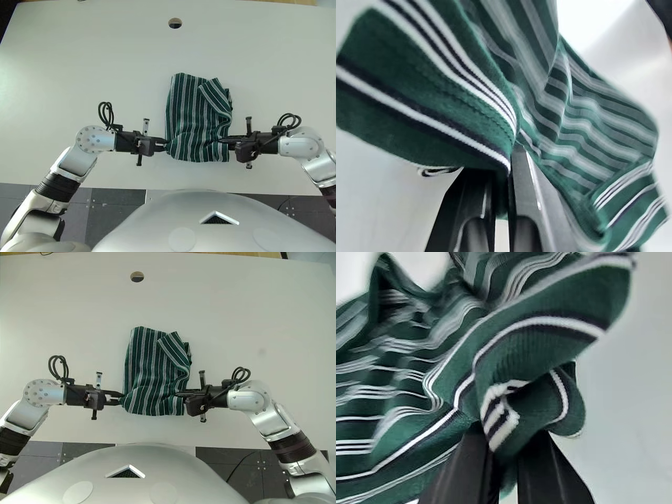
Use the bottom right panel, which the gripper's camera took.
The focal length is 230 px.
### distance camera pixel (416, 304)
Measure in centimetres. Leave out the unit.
25.6

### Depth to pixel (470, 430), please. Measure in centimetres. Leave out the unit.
6.8

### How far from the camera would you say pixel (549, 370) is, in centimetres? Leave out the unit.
6.6

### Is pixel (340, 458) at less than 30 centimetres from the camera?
yep

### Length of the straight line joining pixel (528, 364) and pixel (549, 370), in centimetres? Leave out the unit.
0.7

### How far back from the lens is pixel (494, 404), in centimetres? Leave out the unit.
6.2

